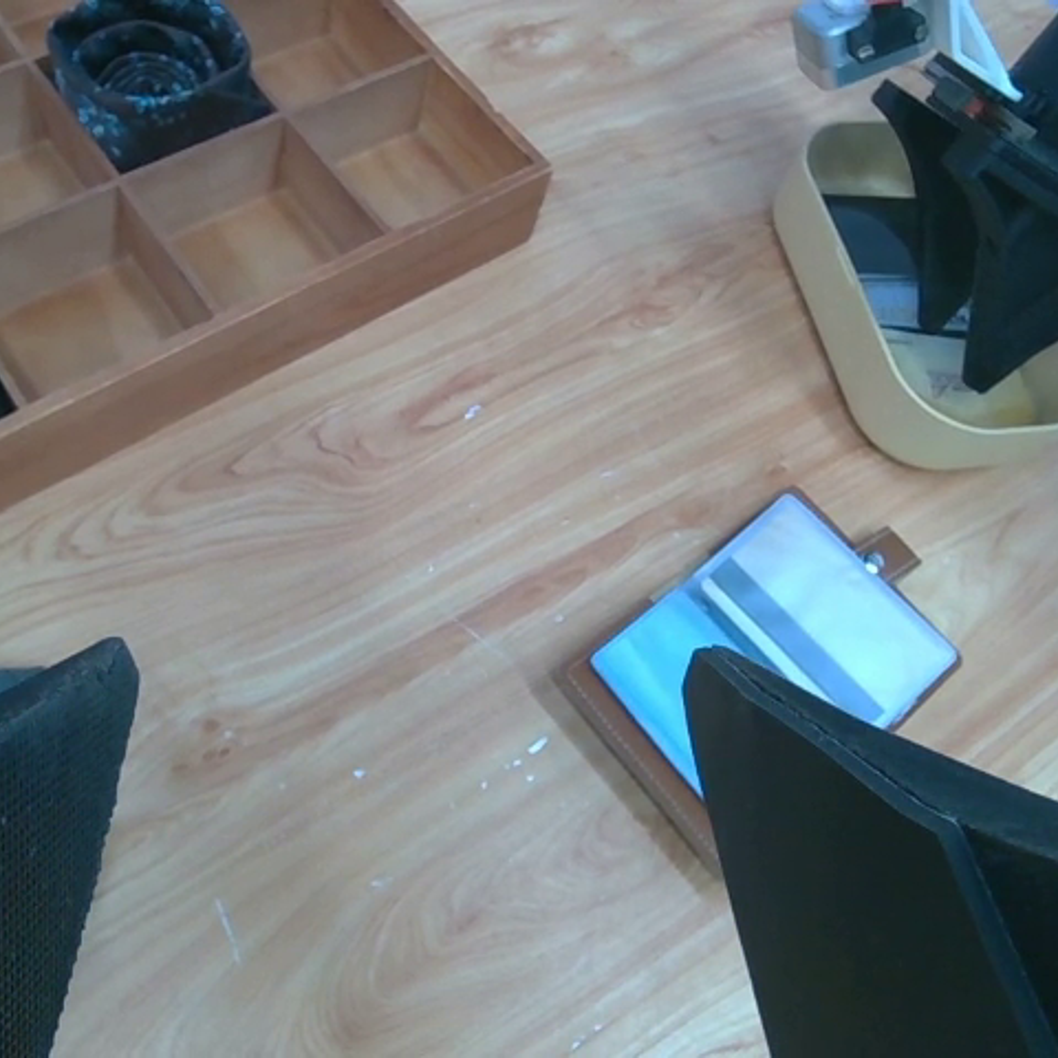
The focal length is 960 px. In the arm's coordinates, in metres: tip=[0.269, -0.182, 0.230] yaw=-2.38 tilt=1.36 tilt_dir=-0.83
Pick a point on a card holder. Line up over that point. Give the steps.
Card holder: at (887, 556)
Where the gripper would land: (349, 874)
Error right in the image: about 0.224 m
Error up in the image: about 0.136 m
Image right, in the arm's axes = (cos(yaw), sin(yaw)) = (cos(-2.38), sin(-2.38)) = (-0.724, -0.690)
Image up, in the arm's axes = (-sin(yaw), cos(yaw)) = (0.690, -0.724)
Move = error right * image right + error up * image up = 0.224 * (-0.724, -0.690) + 0.136 * (0.690, -0.724) = (-0.068, -0.253) m
Goal = tip + move = (0.269, -0.182) + (-0.068, -0.253) = (0.201, -0.435) m
Distance to move = sqrt((-0.068)^2 + (-0.253)^2) = 0.262 m
Lined up already (within 0.02 m)? 0.262 >= 0.02, so no
